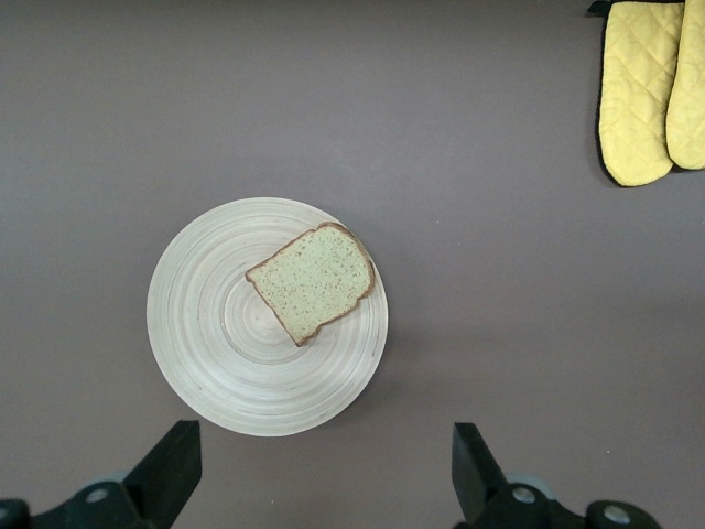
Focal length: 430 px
1. distance camera the plate seen at (219,354)
I need it in millimetres. Reply in plain English. If something is missing from the image, reply "N/A".
The z-distance from the camera to the plate seen at (219,354) is 559mm.
2. Determine whether the point at (121,182) is positioned at a distance of less than 300mm from the camera. Yes or no?
no
3. Work out how far the point at (240,261) is from the point at (366,417). I need it in millimetres. Reply in plain English.
The distance of the point at (240,261) from the point at (366,417) is about 265mm.
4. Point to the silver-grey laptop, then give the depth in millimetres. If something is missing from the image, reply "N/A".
N/A
5. bread visible? Yes or no?
yes
